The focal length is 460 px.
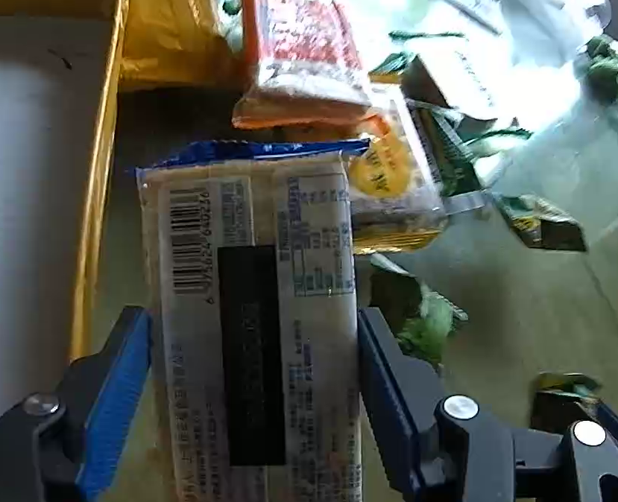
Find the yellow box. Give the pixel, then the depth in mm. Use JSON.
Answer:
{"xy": [98, 190], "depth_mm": 129}

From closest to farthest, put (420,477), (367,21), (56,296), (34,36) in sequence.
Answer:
(420,477), (56,296), (34,36), (367,21)

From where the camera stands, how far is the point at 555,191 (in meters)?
0.340

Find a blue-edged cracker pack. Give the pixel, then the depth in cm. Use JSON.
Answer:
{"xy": [262, 339], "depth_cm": 11.2}

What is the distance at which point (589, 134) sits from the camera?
16.45 inches

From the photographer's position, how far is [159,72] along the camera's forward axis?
0.187m

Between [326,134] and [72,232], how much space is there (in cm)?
11.3

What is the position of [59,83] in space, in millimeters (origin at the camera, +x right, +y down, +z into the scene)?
(-112, -75, 175)

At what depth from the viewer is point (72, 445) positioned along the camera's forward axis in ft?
0.228

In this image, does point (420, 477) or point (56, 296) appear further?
point (56, 296)

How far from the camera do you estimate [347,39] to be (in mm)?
207

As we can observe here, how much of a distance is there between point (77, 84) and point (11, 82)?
3.2 cm

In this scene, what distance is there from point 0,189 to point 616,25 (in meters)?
1.831

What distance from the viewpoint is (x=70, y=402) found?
0.251ft

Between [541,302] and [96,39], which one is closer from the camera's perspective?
[96,39]

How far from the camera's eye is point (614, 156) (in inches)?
16.87

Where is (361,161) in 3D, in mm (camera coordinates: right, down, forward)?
(24, -39, 197)

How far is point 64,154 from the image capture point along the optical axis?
16.4cm

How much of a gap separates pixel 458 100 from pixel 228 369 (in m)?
0.230
